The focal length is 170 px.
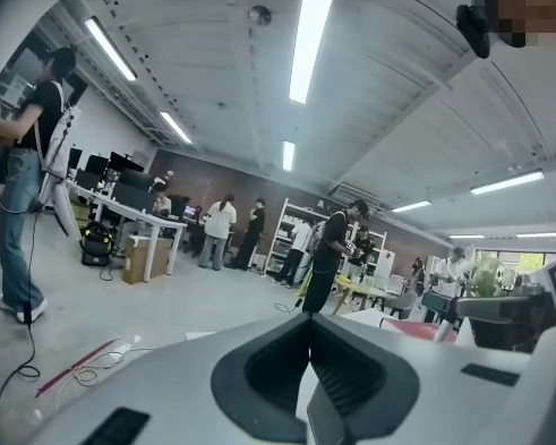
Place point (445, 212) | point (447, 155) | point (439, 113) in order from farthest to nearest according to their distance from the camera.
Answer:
point (445, 212), point (447, 155), point (439, 113)

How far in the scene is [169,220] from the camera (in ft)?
7.024

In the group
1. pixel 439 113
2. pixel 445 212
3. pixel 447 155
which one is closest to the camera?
pixel 439 113

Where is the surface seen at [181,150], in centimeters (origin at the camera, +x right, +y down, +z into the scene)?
(-287.2, -212.0, 469.4)

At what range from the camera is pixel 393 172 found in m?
2.910

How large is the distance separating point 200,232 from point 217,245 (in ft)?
2.535

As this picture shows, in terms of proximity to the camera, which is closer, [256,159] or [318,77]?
[318,77]

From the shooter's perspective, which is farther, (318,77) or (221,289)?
(221,289)

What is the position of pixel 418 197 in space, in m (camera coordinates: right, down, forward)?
(3.406, -0.670, 3.331)

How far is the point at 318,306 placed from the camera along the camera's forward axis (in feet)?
5.275

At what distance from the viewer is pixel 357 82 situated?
1.520 meters

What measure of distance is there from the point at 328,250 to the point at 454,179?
9.707 ft

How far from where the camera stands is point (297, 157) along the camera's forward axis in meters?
3.904

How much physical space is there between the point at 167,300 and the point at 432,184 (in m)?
4.703

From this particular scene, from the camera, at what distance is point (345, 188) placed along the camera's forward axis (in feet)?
13.671

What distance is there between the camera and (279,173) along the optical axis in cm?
471.0

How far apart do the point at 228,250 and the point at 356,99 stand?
3.970 m

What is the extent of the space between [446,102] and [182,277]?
4048mm

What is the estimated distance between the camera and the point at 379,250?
4.230 meters

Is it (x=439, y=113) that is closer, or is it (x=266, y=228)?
(x=439, y=113)

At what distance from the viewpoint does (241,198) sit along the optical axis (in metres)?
4.652

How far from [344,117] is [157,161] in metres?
5.121

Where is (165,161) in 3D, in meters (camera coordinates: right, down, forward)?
(-3.310, -1.782, 4.606)
